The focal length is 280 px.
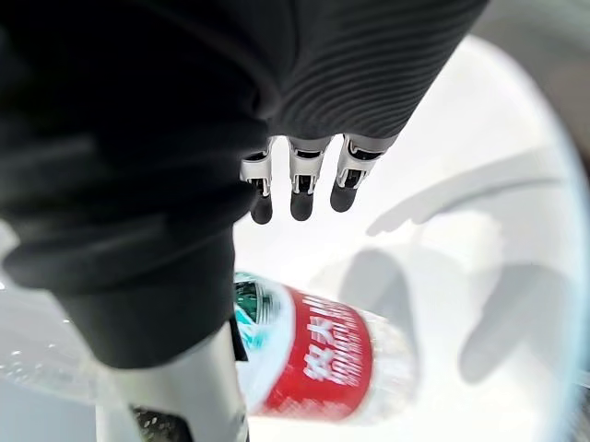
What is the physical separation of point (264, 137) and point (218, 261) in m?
0.031

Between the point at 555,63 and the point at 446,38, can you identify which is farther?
the point at 555,63

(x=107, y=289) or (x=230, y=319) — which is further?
(x=230, y=319)

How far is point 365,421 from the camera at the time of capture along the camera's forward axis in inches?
4.90

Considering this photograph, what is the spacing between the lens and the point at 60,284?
0.051m

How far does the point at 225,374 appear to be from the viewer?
8.1 cm

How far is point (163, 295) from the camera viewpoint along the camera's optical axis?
0.059 meters

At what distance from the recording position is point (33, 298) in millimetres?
131

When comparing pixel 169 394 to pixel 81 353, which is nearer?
pixel 169 394

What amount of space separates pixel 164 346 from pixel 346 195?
0.357 feet

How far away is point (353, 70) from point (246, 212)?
0.131 feet

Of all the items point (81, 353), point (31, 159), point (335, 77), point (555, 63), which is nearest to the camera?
point (31, 159)

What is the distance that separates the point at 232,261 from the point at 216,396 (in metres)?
0.040

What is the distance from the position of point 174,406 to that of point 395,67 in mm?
100

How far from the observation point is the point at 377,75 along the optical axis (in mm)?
64

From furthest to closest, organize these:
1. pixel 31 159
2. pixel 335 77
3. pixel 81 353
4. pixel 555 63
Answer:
pixel 555 63
pixel 81 353
pixel 335 77
pixel 31 159

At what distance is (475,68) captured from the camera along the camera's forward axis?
19.7cm

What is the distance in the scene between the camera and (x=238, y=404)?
3.57 inches

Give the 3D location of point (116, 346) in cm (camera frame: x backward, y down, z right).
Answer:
(-6.2, 2.6, -3.8)

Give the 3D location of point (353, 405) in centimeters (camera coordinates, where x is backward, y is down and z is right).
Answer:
(-12.1, 7.5, 2.9)

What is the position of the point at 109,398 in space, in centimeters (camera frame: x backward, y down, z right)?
(-7.2, 4.3, -4.6)

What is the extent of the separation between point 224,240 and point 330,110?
0.145ft

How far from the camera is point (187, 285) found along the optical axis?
0.061 m
